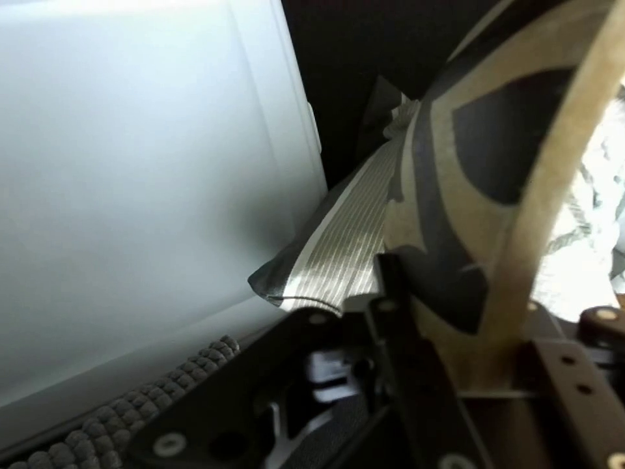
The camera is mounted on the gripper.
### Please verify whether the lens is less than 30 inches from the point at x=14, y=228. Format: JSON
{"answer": true}

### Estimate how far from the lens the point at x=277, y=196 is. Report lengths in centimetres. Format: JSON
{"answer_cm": 53}

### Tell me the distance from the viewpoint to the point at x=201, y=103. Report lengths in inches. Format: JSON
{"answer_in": 19}

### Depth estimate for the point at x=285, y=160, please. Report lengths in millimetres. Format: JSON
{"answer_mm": 530}

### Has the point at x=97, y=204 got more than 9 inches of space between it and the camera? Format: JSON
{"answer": true}

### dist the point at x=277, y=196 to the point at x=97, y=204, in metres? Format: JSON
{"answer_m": 0.18}

